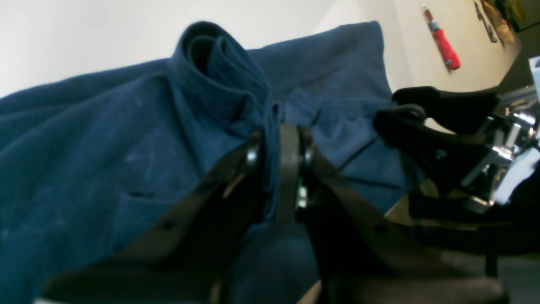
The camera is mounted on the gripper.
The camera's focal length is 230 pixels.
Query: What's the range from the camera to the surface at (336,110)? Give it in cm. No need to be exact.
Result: 24
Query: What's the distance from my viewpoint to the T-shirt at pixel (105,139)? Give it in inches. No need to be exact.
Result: 5
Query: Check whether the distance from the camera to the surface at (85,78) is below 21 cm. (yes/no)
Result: yes
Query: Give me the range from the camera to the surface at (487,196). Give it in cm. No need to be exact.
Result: 19
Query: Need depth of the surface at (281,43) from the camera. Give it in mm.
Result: 229
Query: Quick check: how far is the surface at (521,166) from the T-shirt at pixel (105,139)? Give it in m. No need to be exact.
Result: 0.31
